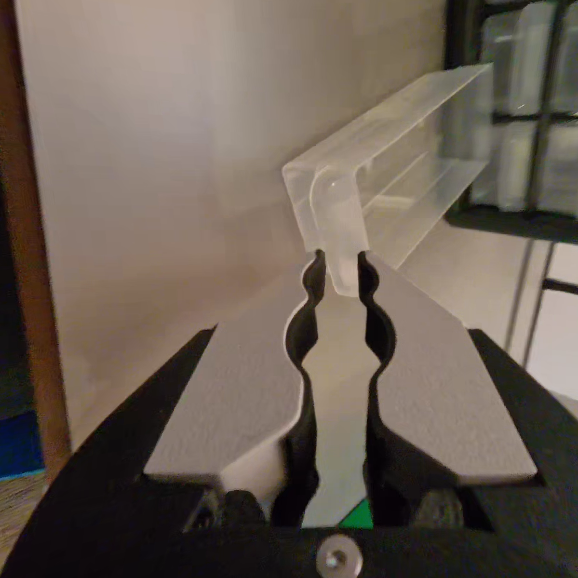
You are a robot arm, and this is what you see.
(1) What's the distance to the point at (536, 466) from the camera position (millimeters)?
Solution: 59 mm.
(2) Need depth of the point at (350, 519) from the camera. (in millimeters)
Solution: 295 mm.
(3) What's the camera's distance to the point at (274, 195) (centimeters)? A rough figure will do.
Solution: 17 cm.
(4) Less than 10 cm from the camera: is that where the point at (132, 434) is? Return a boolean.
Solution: True
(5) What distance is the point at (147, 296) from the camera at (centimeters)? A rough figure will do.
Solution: 14 cm.
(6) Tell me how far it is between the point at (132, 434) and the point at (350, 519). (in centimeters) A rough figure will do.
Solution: 28 cm.
